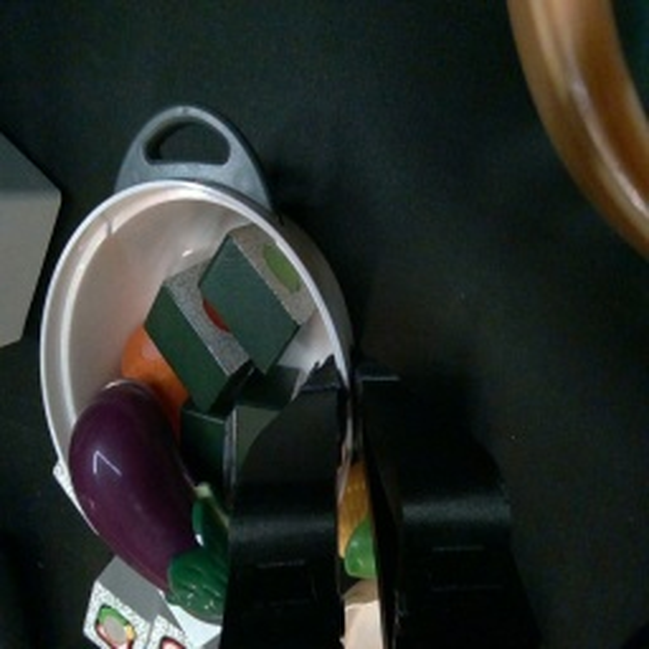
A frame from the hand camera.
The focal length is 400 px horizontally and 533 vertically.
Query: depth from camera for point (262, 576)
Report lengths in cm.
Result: approximately 7.1 cm
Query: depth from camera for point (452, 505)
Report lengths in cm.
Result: approximately 7.2 cm
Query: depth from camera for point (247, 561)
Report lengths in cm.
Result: approximately 7.1 cm
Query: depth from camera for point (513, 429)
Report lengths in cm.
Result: approximately 17.0 cm
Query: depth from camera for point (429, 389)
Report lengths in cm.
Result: approximately 17.5 cm
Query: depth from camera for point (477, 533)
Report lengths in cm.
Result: approximately 7.2 cm
